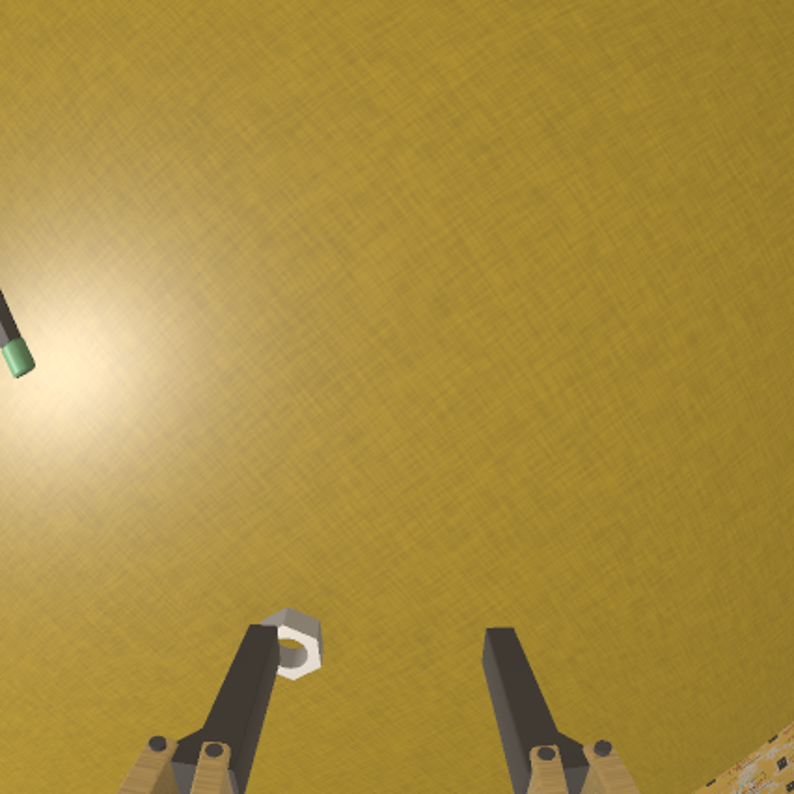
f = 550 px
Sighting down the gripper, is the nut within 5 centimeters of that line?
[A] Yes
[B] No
A

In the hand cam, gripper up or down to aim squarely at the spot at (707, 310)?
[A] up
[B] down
A

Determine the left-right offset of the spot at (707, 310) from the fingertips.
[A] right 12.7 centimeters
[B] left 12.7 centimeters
A

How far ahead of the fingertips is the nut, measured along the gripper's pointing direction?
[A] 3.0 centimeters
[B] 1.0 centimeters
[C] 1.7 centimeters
A

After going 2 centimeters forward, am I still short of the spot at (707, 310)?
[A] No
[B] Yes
B

